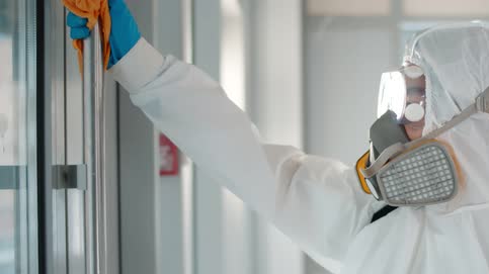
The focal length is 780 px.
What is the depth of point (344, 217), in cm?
195.6
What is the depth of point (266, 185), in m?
1.894
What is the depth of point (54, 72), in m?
1.582
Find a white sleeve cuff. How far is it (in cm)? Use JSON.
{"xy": [138, 67], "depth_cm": 166.7}
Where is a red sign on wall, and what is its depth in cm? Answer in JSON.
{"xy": [168, 157], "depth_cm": 234.0}
